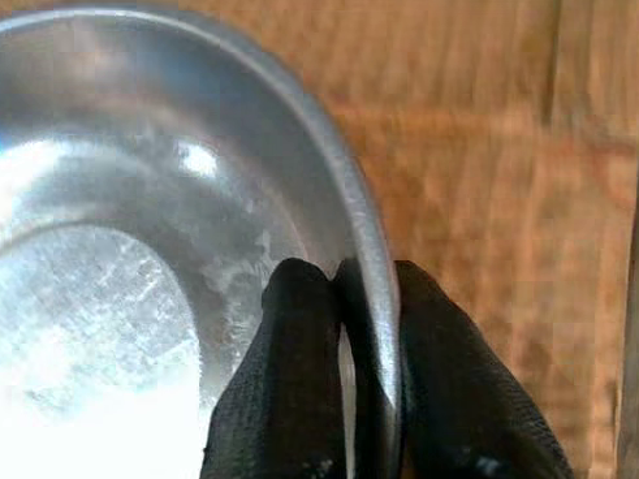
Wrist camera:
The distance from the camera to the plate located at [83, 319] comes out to 13.3 centimeters.
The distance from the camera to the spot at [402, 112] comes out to 14.3 centimeters.
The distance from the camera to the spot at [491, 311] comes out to 11.6 centimeters.
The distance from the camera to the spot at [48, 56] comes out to 13.2 centimeters.
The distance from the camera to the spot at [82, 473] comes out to 11.9 centimeters.
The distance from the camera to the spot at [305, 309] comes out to 7.8 centimeters.
